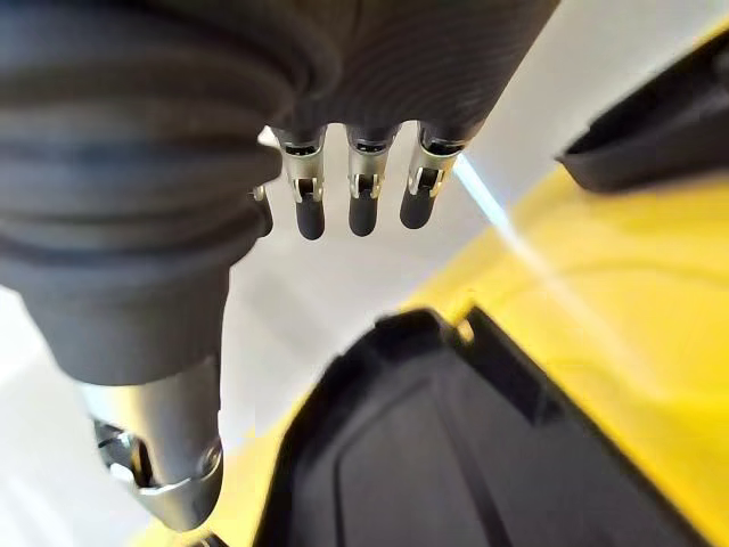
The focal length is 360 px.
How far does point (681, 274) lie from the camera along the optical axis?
16.7cm

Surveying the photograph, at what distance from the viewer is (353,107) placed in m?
0.081

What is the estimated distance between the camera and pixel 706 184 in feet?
0.613

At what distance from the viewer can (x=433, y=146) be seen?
0.121 metres

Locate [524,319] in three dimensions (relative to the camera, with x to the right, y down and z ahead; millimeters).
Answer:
(116, 19, 237)

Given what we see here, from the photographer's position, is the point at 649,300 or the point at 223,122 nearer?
the point at 223,122

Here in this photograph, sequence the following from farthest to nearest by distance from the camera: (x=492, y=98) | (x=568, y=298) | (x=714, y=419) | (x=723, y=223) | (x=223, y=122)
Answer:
1. (x=568, y=298)
2. (x=723, y=223)
3. (x=714, y=419)
4. (x=492, y=98)
5. (x=223, y=122)

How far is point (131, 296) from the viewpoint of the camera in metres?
0.049

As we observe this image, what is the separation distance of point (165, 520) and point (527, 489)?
0.139 m

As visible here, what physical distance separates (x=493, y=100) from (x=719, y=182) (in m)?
0.177

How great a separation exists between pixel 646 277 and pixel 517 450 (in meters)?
0.109

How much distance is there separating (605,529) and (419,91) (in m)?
0.149

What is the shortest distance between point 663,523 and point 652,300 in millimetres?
104

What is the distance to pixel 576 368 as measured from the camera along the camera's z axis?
0.178 metres

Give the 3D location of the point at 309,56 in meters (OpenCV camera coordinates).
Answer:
(-0.006, -0.036, 0.055)

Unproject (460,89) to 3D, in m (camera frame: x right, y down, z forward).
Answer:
(0.025, -0.045, 0.080)

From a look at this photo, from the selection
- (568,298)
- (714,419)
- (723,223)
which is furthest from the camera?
(568,298)

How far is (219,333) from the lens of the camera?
0.066 meters

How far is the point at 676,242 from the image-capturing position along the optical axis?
7.13 inches

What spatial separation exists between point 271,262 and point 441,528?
0.510 meters

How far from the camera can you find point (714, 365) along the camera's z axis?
13.0 centimetres

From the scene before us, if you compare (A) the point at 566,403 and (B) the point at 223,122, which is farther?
(A) the point at 566,403

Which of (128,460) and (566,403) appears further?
(566,403)
